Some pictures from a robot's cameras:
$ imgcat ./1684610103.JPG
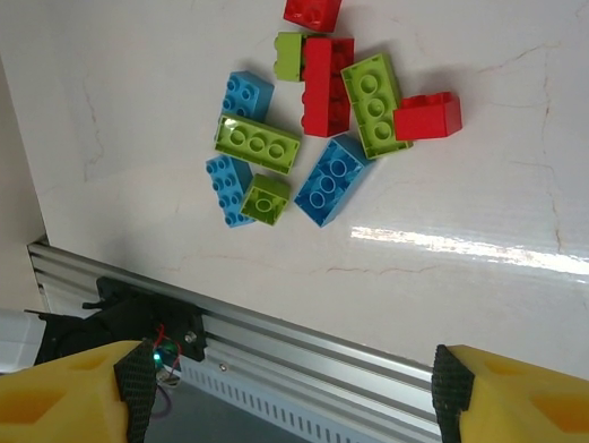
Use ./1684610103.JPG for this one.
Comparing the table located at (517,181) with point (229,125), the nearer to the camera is the table located at (517,181).
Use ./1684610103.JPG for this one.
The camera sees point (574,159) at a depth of ten inches.
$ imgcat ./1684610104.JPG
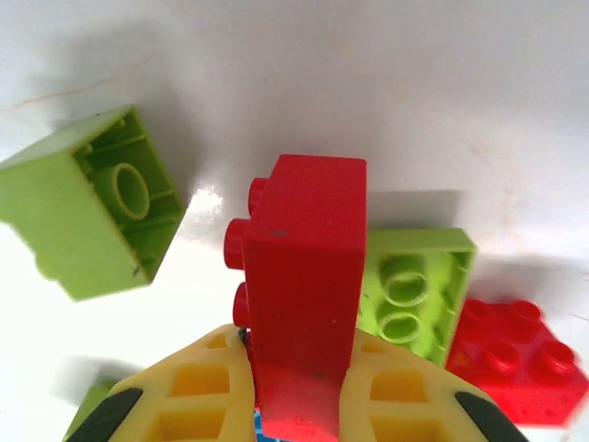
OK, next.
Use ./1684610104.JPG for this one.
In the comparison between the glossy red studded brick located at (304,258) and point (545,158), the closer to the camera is the glossy red studded brick located at (304,258).
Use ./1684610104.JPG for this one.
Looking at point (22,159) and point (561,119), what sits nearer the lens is point (22,159).
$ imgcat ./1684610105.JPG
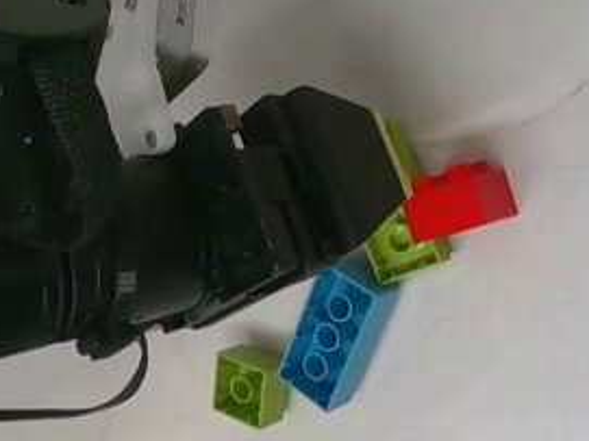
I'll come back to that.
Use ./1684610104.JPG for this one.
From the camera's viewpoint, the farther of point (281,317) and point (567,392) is point (567,392).
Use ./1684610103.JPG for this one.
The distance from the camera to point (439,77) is eleven inches.
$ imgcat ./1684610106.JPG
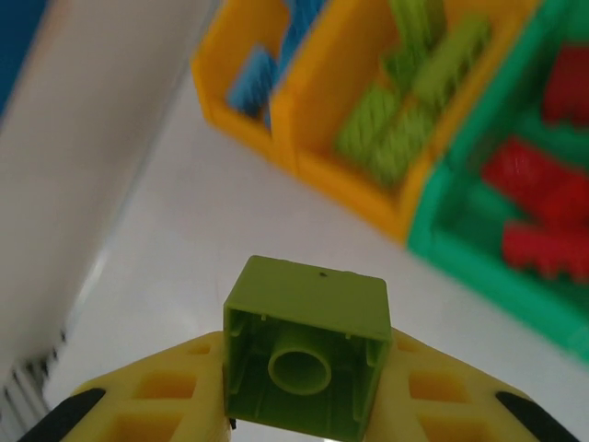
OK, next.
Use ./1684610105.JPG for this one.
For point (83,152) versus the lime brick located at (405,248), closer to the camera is point (83,152).
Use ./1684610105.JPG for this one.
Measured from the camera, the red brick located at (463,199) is thirteen inches away.
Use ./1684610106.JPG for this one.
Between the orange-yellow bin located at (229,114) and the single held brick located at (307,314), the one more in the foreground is the single held brick.
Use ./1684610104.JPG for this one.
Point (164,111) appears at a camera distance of three inches.
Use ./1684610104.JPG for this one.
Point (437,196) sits four inches from the camera.
